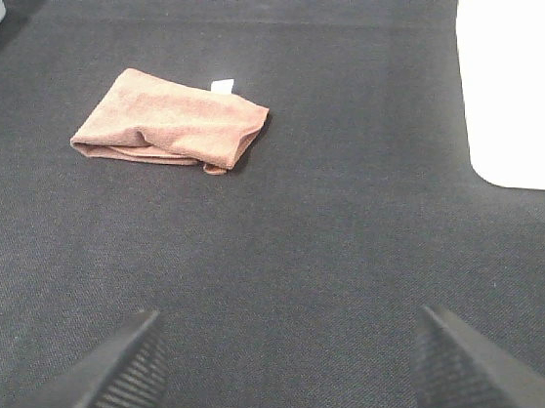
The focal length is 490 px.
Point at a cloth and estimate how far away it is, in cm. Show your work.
Pixel: (151, 119)
Edge pixels: (94, 108), (246, 147)
Apparent size = √((246 - 94)² + (147 - 108)²) = 157 px
True size ≈ 18.0 cm
Depth = focal length · true size / apparent size = 490 · 18.0 / 157 = 56.2 cm
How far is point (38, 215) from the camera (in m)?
0.481
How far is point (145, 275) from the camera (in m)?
0.427
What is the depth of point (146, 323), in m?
0.106
